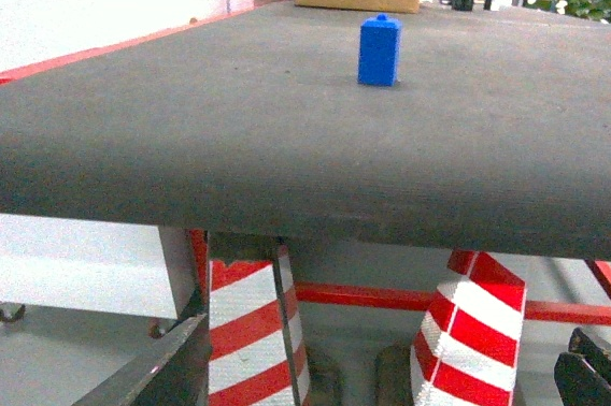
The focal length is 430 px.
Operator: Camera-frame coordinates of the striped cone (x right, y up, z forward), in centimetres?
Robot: 22.0, -24.1, 82.6
